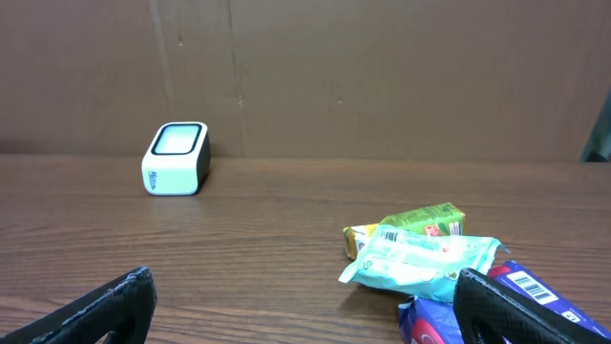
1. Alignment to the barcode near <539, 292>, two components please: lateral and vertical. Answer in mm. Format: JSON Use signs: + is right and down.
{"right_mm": 192, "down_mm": 122}
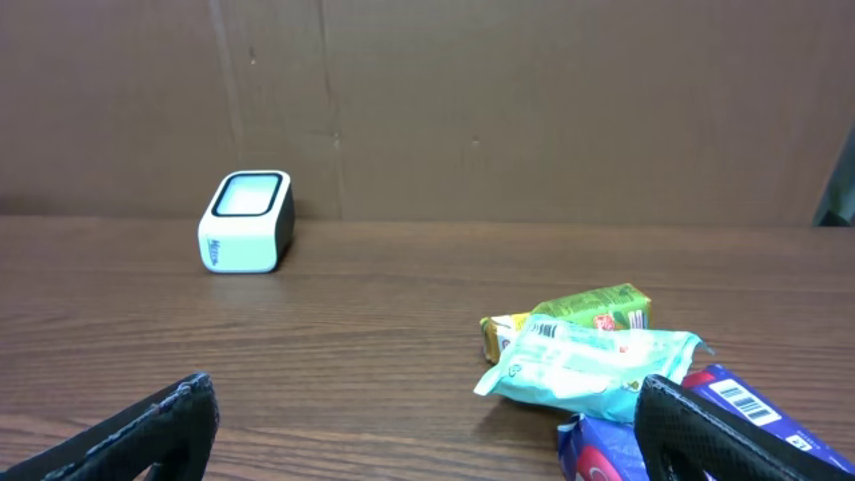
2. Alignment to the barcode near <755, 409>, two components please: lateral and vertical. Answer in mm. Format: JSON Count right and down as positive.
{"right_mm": 192, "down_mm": 123}
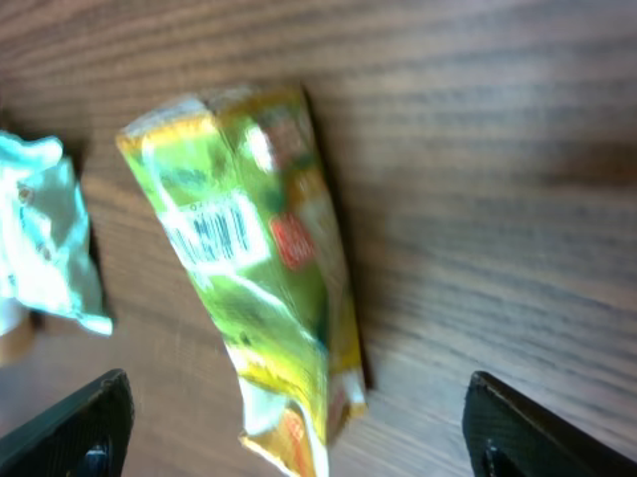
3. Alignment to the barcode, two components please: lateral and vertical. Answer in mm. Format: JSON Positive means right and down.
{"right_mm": -23, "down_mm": -21}
